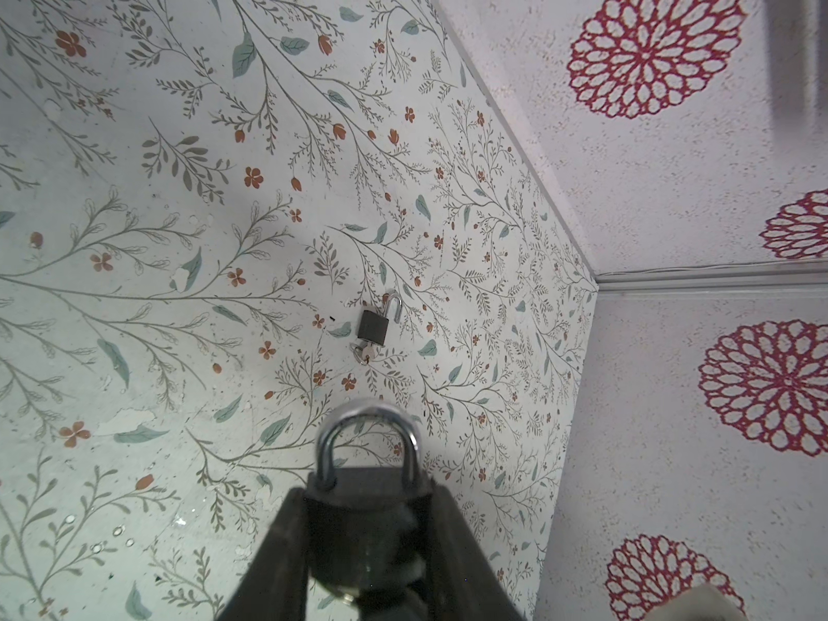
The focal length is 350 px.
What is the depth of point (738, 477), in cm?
54.6
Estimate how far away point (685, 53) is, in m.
0.42
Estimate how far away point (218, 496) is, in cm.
27.4
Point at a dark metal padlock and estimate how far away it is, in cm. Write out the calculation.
Location: (367, 505)
Edge pixels: (306, 501), (431, 496)
Size in pixels = sqrt((431 - 306)^2 + (501 - 496)^2) = 125 px
True size: about 3.1 cm
Distance = focal length * true size / size in pixels = 350 * 3.1 / 125 = 8.7 cm
